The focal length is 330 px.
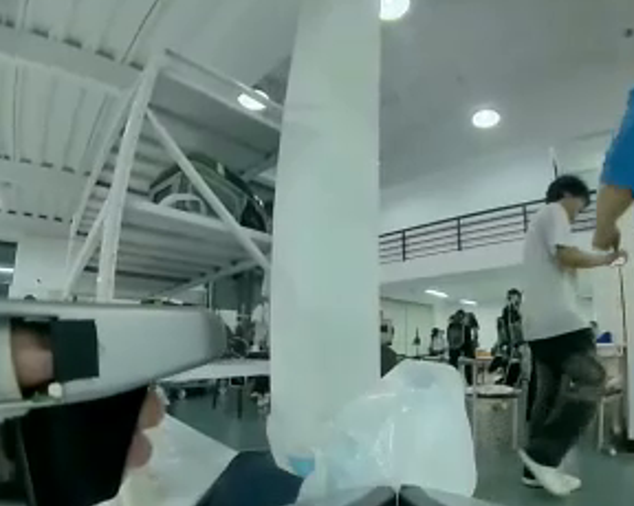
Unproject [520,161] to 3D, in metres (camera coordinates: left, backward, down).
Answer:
(-3.513, -5.298, -1.802)

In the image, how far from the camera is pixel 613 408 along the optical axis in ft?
5.262

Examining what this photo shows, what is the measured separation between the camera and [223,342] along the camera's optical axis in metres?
0.146

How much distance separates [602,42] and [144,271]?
6.044m

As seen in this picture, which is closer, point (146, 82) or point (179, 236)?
point (146, 82)

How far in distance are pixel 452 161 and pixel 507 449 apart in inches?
240.02

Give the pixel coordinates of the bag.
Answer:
(403, 419)

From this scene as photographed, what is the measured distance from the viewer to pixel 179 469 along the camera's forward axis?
1076mm

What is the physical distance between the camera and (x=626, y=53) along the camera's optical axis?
3452 millimetres

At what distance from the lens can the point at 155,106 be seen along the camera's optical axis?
1112 mm

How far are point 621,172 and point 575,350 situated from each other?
1027 mm

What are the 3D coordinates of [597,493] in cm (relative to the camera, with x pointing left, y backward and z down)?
(-129.5, -93.5, 111.2)

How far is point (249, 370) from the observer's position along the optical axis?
0.953 metres

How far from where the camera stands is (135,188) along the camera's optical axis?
65.00 inches

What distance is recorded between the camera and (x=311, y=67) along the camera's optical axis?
3.637ft

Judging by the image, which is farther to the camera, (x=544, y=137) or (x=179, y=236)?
(x=544, y=137)

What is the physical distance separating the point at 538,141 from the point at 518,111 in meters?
0.778

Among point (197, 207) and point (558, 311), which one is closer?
point (197, 207)
